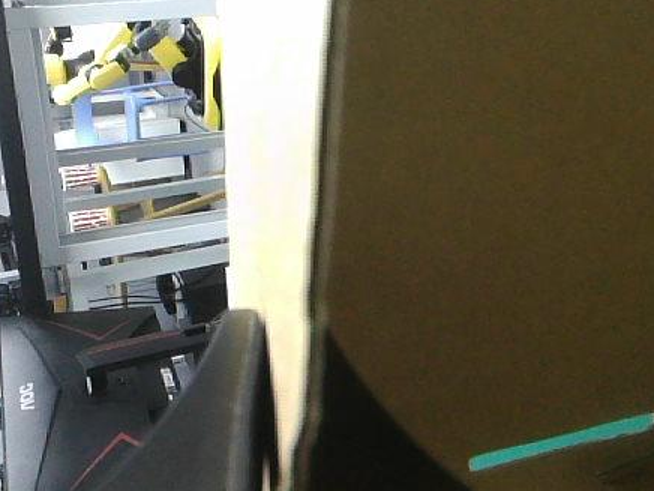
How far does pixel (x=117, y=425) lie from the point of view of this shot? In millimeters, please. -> around 3027 millimeters
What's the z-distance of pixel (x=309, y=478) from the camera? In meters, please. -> around 0.077 meters
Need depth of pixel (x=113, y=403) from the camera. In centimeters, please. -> around 320.8 centimeters
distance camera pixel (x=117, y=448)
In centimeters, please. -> around 287.5 centimeters
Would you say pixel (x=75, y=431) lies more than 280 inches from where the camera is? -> no
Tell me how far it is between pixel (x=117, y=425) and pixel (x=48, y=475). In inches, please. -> around 15.2 inches
